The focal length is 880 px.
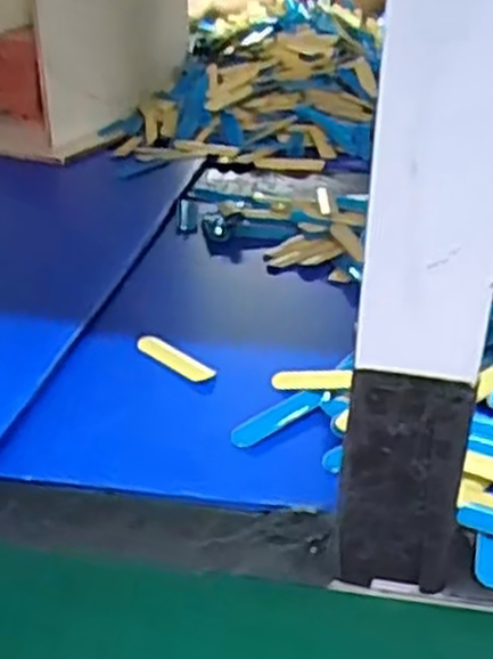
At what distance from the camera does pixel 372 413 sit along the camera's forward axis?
0.30 m

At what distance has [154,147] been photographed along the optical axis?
2.857 feet

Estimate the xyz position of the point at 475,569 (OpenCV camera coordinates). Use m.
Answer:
(0.089, 0.093, 0.334)

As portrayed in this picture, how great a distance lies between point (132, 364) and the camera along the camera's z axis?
1.642 ft

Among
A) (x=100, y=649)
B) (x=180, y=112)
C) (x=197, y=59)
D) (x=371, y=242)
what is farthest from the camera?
(x=197, y=59)

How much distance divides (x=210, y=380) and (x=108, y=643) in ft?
0.63

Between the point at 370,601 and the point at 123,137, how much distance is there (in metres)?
0.66

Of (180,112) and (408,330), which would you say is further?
(180,112)

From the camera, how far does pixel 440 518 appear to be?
0.31 metres

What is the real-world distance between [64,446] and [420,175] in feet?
0.80

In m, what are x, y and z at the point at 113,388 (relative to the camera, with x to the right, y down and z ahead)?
(-0.072, 0.032, 0.479)

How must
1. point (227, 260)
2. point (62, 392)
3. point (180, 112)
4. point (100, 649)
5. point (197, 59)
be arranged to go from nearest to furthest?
point (100, 649), point (62, 392), point (227, 260), point (180, 112), point (197, 59)

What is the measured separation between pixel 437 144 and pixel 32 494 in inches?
9.45

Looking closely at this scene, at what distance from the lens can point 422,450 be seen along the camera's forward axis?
30.3 centimetres

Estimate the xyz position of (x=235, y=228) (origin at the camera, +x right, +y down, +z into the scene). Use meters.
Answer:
(-0.009, -0.073, 0.679)

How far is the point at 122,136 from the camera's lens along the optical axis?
0.91 m

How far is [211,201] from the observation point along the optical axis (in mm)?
731

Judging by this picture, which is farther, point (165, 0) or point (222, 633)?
point (165, 0)

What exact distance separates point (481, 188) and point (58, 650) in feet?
0.71

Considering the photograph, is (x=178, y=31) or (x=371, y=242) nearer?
(x=371, y=242)

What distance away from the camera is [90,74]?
2.959 ft

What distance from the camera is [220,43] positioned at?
3.431 ft

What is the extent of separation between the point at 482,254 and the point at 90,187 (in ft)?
1.96
